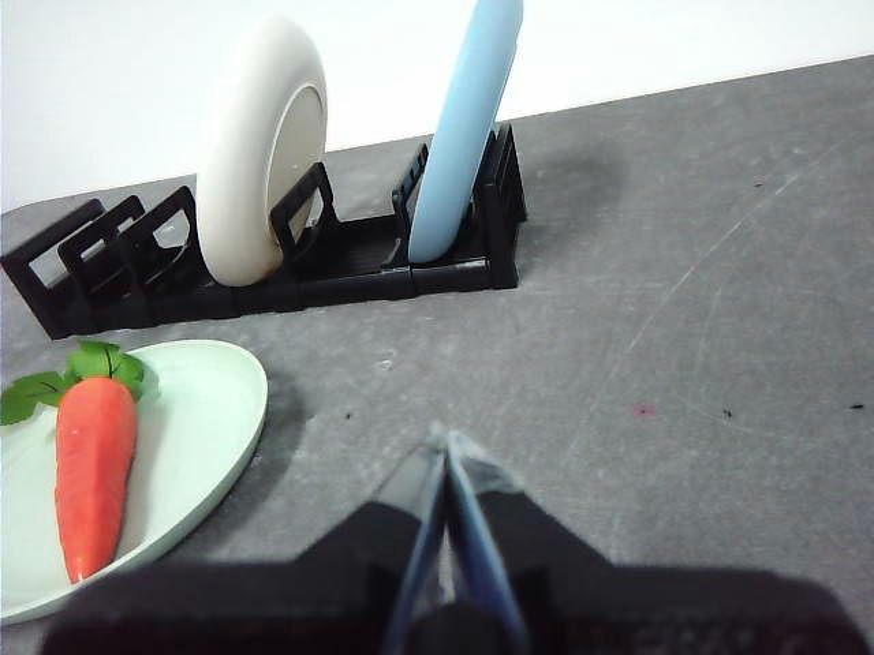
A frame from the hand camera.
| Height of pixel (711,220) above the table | 0 mm |
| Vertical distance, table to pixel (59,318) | 17 mm |
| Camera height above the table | 216 mm |
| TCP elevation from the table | 122 mm |
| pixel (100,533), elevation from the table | 21 mm |
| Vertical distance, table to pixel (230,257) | 60 mm |
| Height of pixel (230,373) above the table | 16 mm |
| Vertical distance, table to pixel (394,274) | 18 mm |
